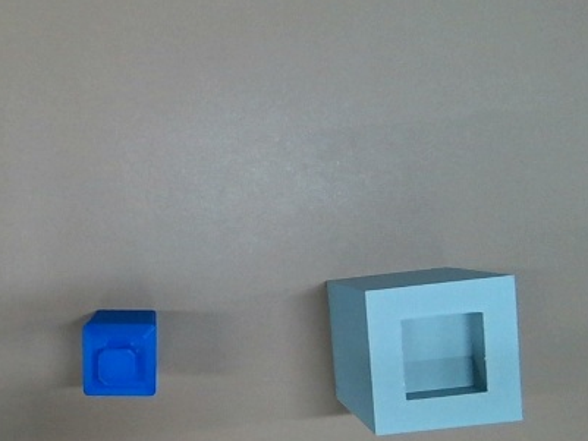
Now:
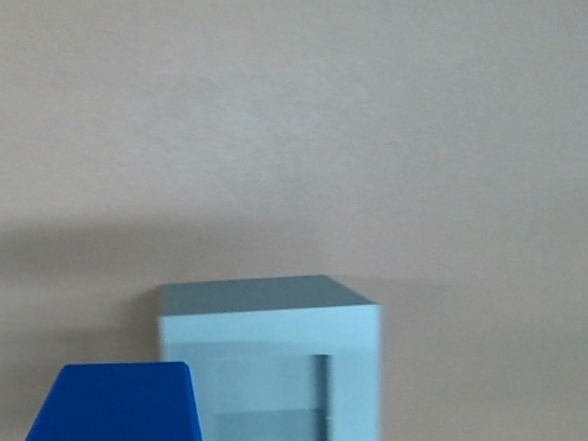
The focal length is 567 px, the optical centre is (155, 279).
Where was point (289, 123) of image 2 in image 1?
[416, 158]
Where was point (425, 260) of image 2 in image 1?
[522, 252]
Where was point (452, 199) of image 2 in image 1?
[538, 207]
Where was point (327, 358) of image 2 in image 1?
[479, 315]
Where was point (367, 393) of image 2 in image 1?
[509, 338]
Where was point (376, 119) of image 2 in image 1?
[478, 152]
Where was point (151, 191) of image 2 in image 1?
[317, 211]
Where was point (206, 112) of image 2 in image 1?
[355, 152]
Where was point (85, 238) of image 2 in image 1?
[269, 248]
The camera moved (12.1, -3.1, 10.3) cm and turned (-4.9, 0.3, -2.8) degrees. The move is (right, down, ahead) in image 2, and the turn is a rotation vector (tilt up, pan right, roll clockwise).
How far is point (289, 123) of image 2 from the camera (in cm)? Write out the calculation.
Same point in image 1: (416, 158)
Lens distortion: small
Without the rotation = (416, 158) rotated by (4.9, -0.3, 2.8) degrees = (425, 120)
Parallax in x = 425 - 289 = 136 px
Pixels from centre = 425 - 155 = 270 px
Depth = (focal length · move right - pixels from centre · move ahead) / parallax = (567 · 12.1 - 270 · 10.3) / 136 = (6860.7 - 2781) / 136 = 4079.7 / 136 = 30.0 cm
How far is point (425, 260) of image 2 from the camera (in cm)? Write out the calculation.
Same point in image 1: (522, 252)
Lens distortion: small
Without the rotation = (522, 252) rotated by (4.9, -0.3, 2.8) degrees = (522, 221)
Parallax in x = 522 - 425 = 97 px
Pixels from centre = 522 - 155 = 367 px
Depth = (focal length · move right - pixels from centre · move ahead) / parallax = (567 · 12.1 - 367 · 10.3) / 97 = (6860.7 - 3780.1) / 97 = 3080.6 / 97 = 31.8 cm
